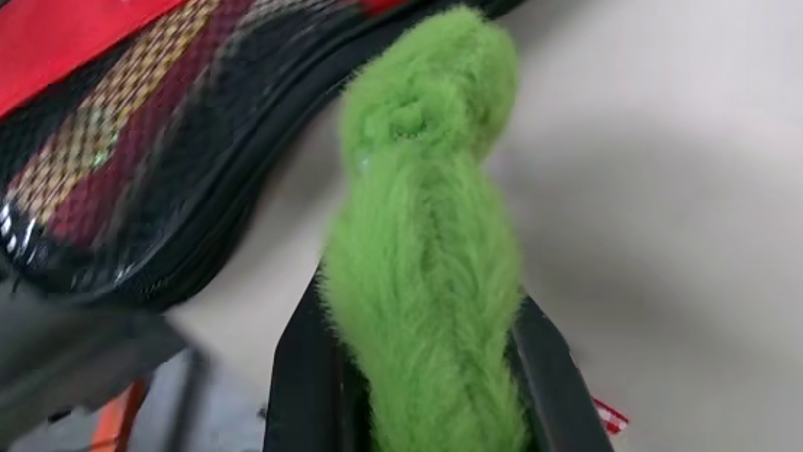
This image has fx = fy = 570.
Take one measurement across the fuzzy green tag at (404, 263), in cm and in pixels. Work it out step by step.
True size: about 2.3 cm
Edges: (321, 266), (521, 260)
Size in the image = sqrt((521 - 321)^2 + (266 - 260)^2) = 200 px
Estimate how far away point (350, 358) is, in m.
0.063
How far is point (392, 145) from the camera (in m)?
0.066
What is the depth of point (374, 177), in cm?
6.4
